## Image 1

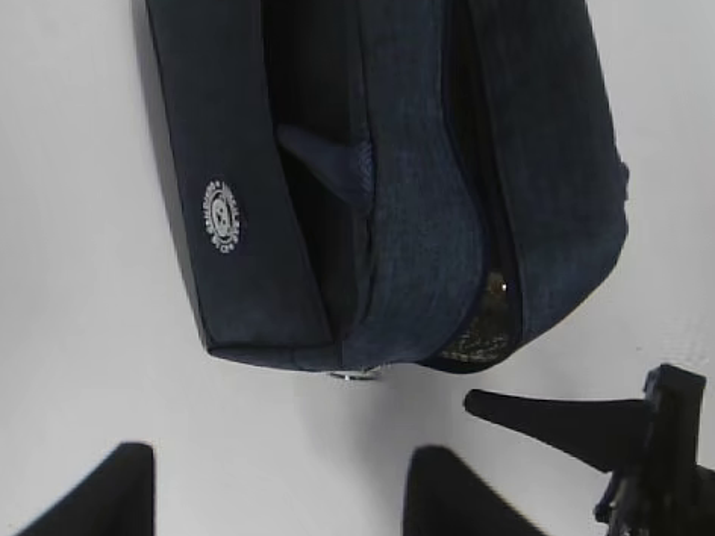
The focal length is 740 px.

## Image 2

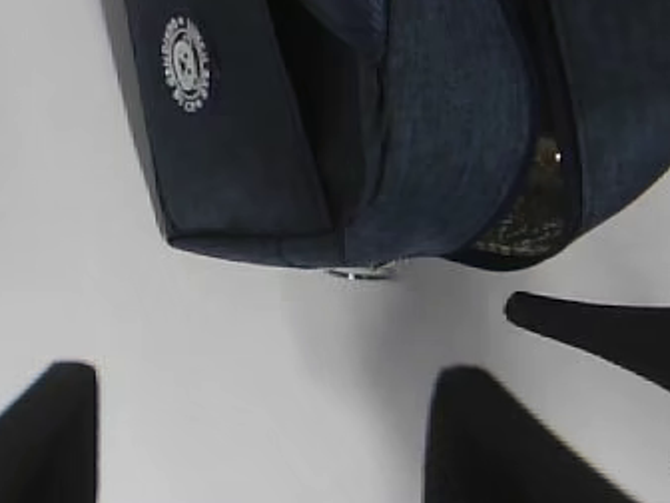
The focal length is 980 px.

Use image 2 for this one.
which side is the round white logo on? left
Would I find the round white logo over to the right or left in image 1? left
